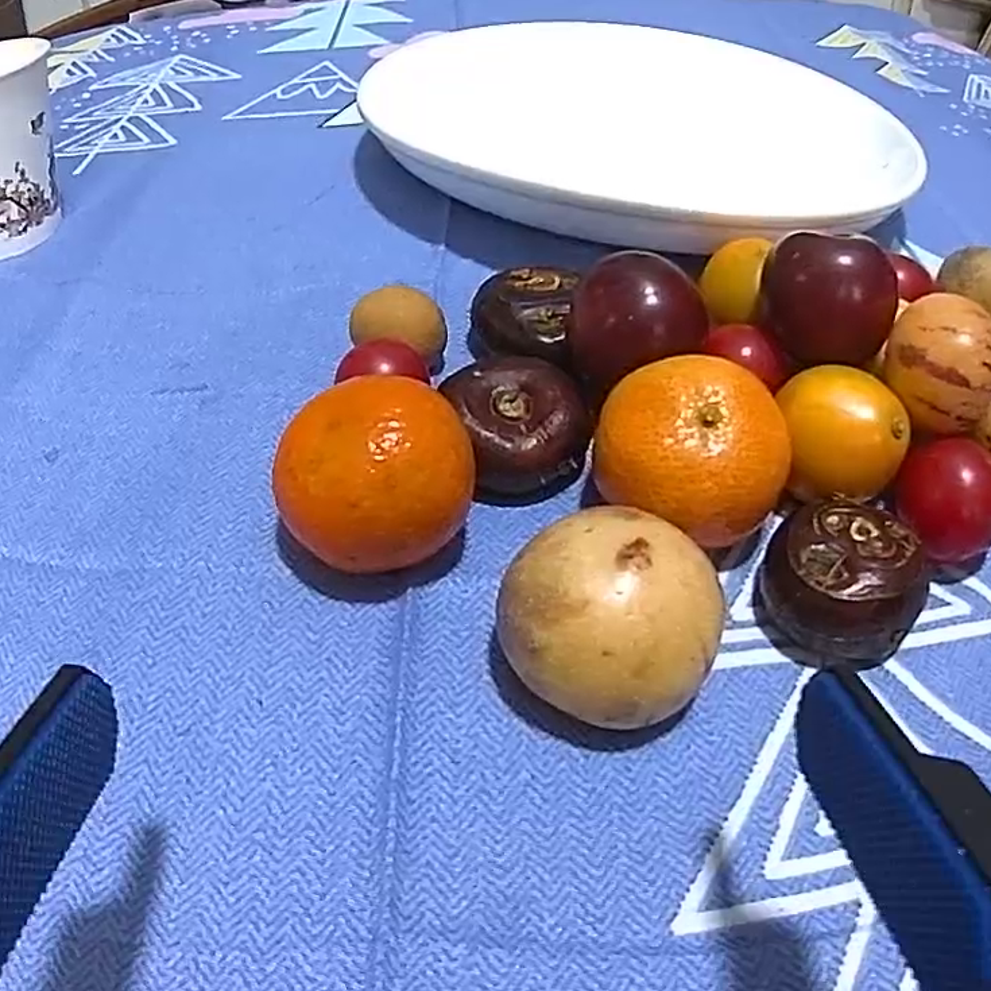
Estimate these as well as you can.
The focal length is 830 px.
In comparison with the round tan fruit located at column 612, row 604, is the blue patterned cloth located at column 387, row 988 positioned left or right in the photo?
Answer:
left
Seen from the camera, does the white plate located at column 627, row 136 appear closer or farther than the blue patterned cloth located at column 387, row 988?
Answer:
farther
To get the blue patterned cloth located at column 387, row 988 over to the red tomato located at column 949, row 495, would it have to move closer to the camera or farther from the camera?
Answer:
farther
Looking at the picture, would you say the red tomato located at column 949, row 495 is left or right of the white plate located at column 627, row 136?
Answer:
right
Destination is the round tan fruit located at column 612, row 604. Moving the white plate located at column 627, row 136 there: closer to the camera or farther from the camera?
Answer:
closer
The round tan fruit located at column 612, row 604 stays where it is. Does the blue patterned cloth located at column 387, row 988 need to move up or down in the image to get there?
Answer:
up
Please state whether the white plate located at column 627, row 136 is down or up from the red tomato located at column 949, row 495 in the image frame.
Answer:
up
Is the measured width of the round tan fruit located at column 612, row 604 below 80 mm?
Answer:
yes
